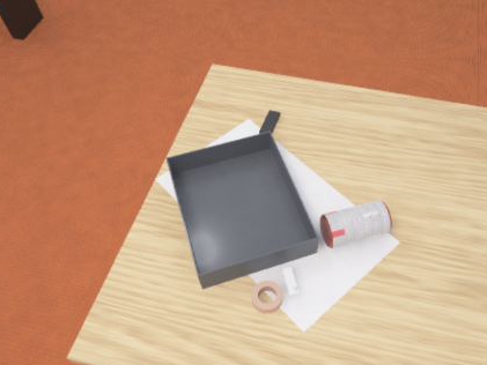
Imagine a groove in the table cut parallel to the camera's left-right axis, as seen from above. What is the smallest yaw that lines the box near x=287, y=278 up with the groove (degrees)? 77°.
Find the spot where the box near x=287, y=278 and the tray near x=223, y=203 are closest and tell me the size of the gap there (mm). 19 millimetres.
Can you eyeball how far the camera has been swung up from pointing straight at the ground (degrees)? 37°.
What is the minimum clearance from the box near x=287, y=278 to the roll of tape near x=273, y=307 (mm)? 11 millimetres.
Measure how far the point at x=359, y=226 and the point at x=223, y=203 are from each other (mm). 278 millimetres.
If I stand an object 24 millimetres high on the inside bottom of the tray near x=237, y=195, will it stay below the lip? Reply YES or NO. YES.
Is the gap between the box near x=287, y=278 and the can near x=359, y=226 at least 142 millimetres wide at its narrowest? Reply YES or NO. NO.
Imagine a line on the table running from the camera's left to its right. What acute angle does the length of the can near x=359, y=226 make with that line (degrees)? 13°.
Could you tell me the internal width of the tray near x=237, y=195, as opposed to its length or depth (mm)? 216 millimetres.
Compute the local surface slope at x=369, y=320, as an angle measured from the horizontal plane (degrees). 0°.
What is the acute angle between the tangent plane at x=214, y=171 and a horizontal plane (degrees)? 0°.
